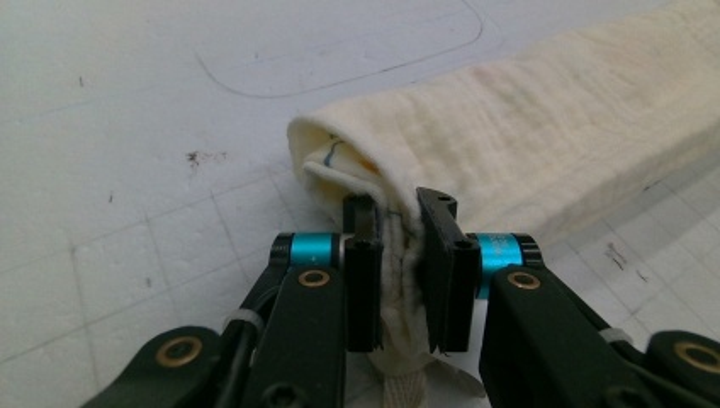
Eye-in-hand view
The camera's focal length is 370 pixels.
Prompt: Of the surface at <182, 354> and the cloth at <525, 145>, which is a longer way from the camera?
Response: cloth at <525, 145>

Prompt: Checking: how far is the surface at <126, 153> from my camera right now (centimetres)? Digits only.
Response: 12.4

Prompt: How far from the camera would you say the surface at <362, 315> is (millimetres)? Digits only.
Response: 78

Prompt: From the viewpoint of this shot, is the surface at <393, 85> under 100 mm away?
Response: no

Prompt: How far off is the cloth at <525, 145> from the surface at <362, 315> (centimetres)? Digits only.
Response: 7.4

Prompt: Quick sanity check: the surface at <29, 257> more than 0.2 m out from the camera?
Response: no

